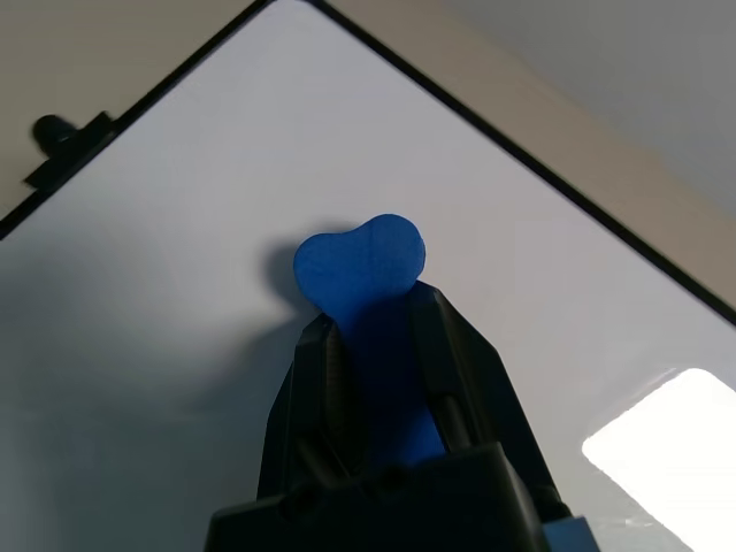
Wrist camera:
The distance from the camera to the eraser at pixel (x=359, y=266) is 13cm.
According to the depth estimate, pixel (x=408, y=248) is 13cm from the camera.
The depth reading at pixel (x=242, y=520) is 7cm.
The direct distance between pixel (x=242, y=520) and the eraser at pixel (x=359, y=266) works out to 8cm.
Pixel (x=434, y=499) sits 6cm from the camera.
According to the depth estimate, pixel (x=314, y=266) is 13cm from the camera.
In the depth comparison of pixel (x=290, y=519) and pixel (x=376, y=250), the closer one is pixel (x=290, y=519).
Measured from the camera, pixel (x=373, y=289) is 13cm away.
